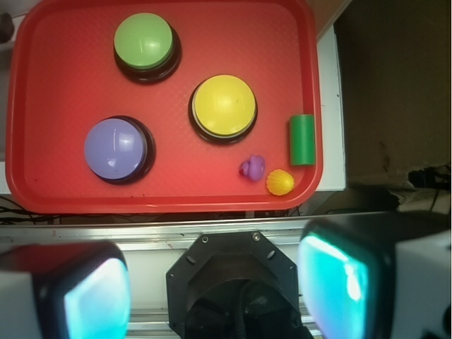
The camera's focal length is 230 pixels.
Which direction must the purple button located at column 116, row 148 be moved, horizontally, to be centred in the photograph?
right
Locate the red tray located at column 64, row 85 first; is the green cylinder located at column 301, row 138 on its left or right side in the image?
right
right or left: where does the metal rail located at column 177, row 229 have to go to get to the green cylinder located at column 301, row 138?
right
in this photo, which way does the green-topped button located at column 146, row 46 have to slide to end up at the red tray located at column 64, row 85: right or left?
left
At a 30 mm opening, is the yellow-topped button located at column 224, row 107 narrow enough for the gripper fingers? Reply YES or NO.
NO
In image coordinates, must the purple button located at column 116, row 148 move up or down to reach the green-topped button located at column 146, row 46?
up
